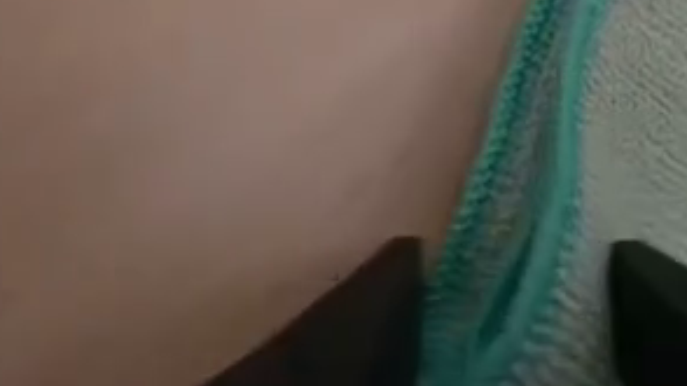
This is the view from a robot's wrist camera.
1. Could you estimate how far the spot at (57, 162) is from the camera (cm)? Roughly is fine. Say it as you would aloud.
Nine centimetres
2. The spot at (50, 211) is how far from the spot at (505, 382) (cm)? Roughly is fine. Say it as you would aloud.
Six centimetres
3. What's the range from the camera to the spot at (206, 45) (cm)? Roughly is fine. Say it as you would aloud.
Nine centimetres
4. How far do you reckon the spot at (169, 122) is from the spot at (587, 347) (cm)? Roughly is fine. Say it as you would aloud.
Six centimetres
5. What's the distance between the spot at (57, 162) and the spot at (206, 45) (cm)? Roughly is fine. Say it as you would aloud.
Two centimetres
